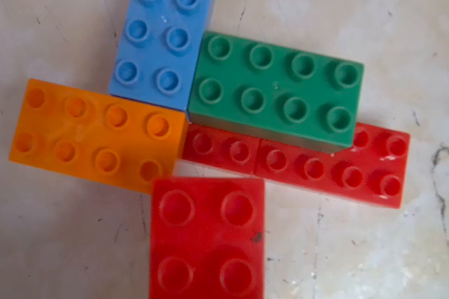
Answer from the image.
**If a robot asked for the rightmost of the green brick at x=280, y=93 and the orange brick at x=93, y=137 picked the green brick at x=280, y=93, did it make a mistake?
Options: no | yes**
no

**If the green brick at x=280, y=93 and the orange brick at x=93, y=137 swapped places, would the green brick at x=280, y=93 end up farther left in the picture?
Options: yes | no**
yes

